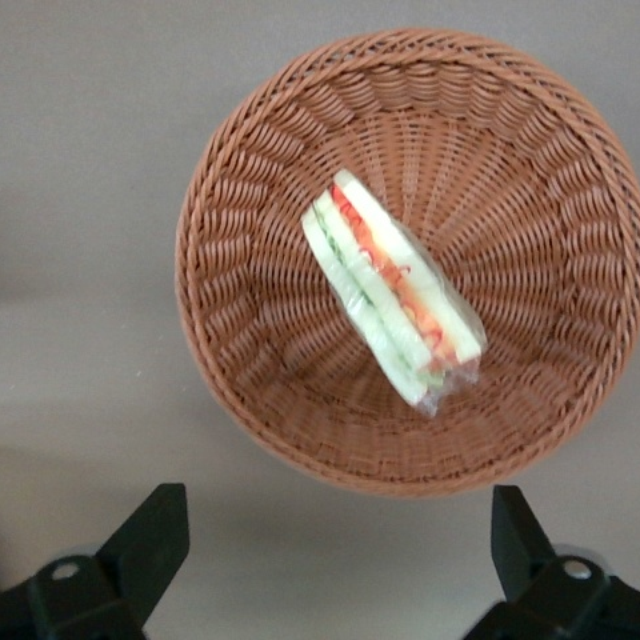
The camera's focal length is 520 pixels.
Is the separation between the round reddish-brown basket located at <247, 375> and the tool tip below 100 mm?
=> No.
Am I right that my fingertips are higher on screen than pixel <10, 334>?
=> No.
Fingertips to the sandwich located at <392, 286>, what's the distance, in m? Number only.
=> 0.137
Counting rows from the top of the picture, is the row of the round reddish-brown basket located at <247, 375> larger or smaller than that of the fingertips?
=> Smaller.
